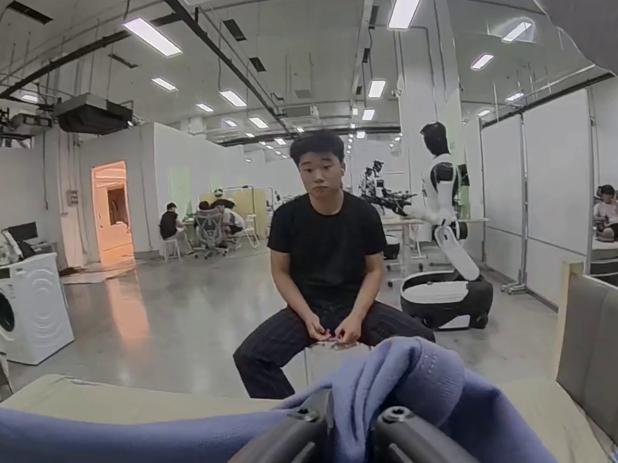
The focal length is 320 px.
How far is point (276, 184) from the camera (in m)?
7.120
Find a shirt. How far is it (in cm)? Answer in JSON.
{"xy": [329, 248], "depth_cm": 131.8}
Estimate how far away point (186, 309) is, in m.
3.278
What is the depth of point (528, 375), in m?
1.657
